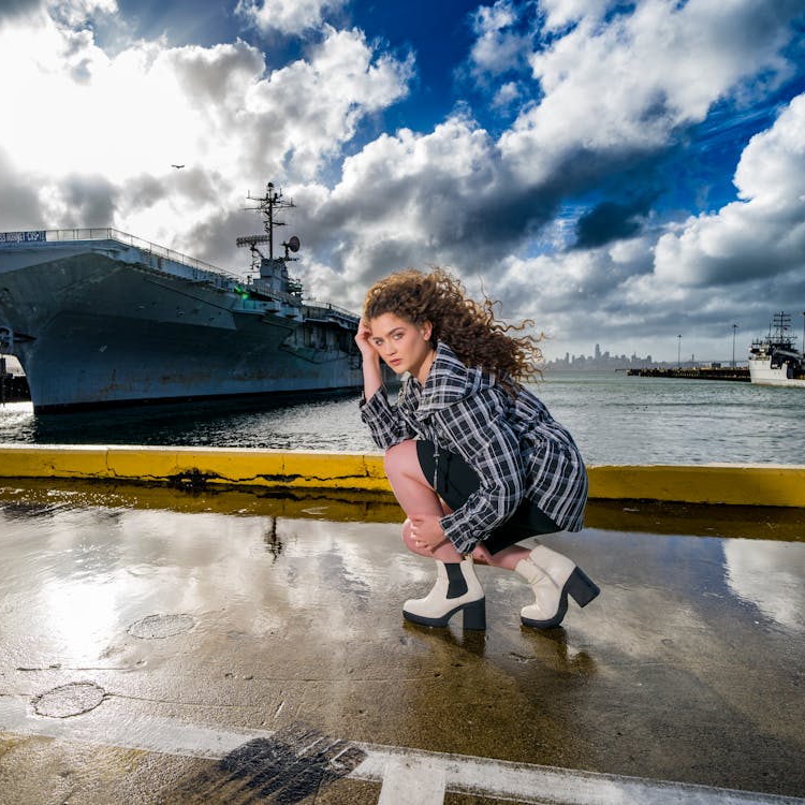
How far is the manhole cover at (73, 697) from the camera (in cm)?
164.9
